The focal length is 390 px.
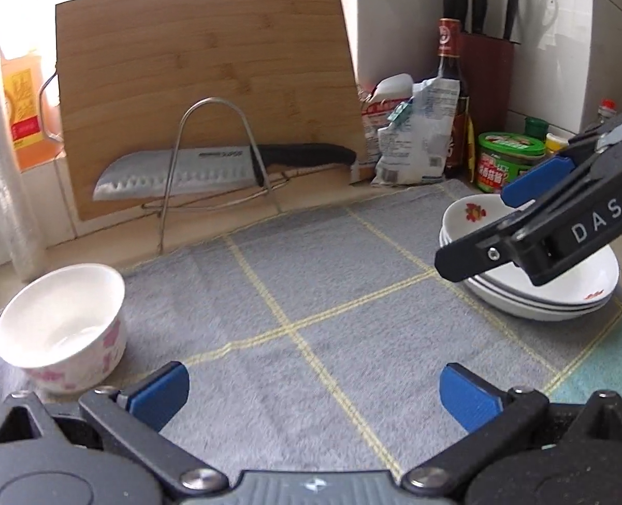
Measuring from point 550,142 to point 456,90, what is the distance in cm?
16.2

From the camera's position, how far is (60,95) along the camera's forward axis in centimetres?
31.3

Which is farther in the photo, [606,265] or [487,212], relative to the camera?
[487,212]

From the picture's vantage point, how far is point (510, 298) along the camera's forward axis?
0.863 ft

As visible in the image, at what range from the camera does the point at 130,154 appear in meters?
0.352

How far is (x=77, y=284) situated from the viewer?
0.275 meters

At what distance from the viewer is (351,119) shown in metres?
0.468

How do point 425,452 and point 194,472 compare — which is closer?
point 194,472

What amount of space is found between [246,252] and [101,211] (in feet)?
0.529

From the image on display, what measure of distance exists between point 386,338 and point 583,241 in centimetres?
19.6

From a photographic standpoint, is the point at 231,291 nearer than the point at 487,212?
Yes

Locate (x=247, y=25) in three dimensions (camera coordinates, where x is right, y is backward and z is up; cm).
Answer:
(-7.4, -38.8, 26.4)

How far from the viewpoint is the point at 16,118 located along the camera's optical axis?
0.335m

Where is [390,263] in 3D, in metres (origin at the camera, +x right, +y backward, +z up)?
(0.076, -0.366, -0.010)

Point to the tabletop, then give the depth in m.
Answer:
[319,196], 0.503 m

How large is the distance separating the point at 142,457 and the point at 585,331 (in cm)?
34.4

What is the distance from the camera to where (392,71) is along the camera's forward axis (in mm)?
559

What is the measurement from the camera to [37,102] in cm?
34.6
